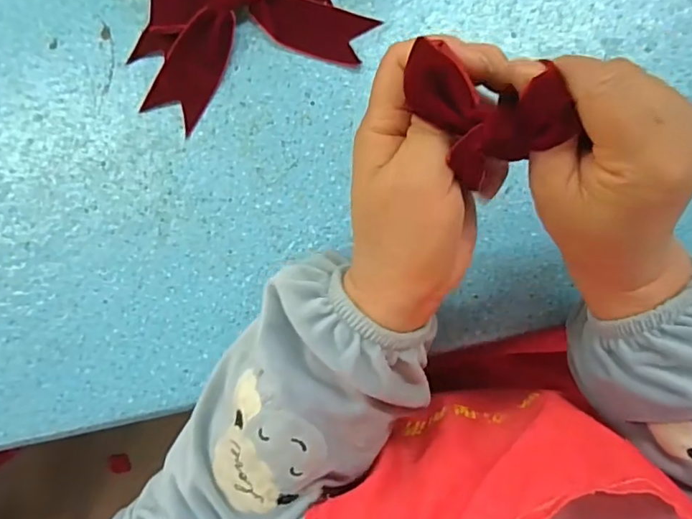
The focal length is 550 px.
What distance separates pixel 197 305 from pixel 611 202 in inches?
10.74

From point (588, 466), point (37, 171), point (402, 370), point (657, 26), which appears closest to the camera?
point (588, 466)

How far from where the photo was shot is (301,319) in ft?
0.850

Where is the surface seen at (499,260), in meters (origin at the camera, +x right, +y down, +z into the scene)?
(0.103, 0.000, 0.350)

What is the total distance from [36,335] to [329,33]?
0.288 meters

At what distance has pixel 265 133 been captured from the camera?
0.378 meters

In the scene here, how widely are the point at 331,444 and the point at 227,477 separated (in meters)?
0.057

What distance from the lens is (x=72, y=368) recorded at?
39.4 cm

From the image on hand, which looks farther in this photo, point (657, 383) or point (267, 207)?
point (267, 207)

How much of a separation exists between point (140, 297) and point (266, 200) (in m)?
0.107

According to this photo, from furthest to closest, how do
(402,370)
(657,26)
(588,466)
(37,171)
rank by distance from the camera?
1. (37,171)
2. (657,26)
3. (402,370)
4. (588,466)

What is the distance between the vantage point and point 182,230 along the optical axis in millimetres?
385

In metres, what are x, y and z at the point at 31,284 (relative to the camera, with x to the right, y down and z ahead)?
(-0.211, 0.015, 0.400)

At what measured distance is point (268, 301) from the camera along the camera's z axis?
277mm

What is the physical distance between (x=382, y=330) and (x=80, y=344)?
237 mm

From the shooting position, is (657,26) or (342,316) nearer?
(342,316)

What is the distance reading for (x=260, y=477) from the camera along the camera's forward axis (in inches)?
11.04

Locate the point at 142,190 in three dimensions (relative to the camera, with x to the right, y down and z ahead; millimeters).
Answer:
(-137, -49, 390)

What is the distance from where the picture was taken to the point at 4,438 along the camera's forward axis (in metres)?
0.400

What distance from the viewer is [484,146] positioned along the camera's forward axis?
213 millimetres

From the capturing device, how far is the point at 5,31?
1.336 feet

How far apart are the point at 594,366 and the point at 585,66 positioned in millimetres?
160

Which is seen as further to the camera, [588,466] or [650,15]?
[650,15]
